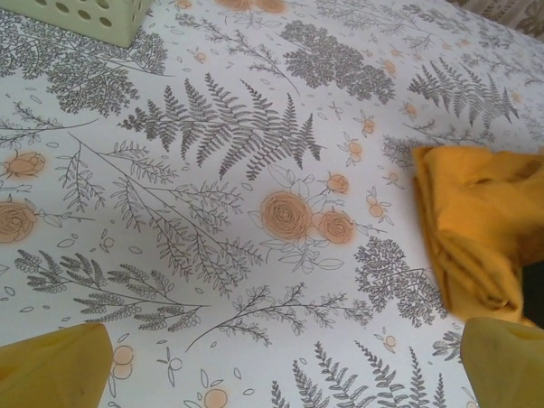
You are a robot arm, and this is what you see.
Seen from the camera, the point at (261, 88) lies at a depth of 31.1 cm.
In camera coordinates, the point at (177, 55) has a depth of 29.9 cm.
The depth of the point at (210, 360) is 20.7 cm.
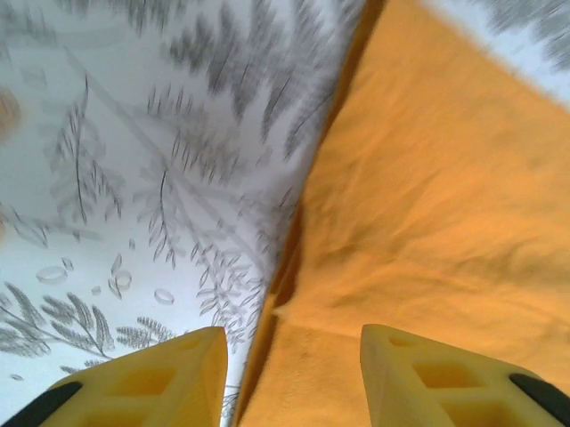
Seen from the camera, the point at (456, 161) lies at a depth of 17.3 cm.
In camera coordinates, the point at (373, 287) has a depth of 16.1 cm.
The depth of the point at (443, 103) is 17.0 cm.
